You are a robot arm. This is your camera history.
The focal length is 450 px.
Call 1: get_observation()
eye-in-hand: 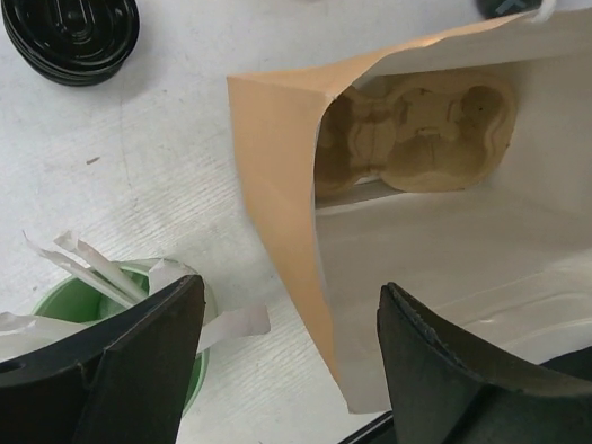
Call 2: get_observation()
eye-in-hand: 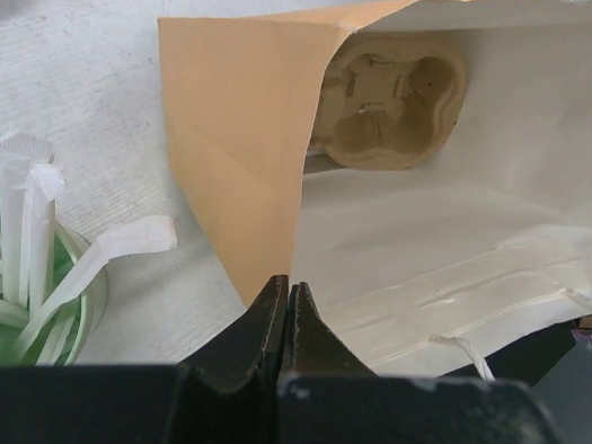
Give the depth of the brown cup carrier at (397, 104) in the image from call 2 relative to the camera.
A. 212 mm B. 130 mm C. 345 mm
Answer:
C
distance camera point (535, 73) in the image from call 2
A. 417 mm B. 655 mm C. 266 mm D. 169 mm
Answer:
C
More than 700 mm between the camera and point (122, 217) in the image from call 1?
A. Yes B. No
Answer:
B
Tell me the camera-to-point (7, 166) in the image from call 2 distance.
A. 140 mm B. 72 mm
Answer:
A
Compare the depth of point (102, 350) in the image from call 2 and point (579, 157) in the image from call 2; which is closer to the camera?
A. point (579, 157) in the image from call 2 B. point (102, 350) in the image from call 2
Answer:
A
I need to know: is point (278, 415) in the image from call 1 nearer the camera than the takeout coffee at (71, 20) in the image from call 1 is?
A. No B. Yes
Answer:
A
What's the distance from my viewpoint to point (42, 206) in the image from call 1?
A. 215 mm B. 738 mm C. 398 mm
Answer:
C
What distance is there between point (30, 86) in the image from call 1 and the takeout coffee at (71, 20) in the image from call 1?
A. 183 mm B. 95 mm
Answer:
B
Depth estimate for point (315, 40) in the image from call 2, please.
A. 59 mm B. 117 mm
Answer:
B
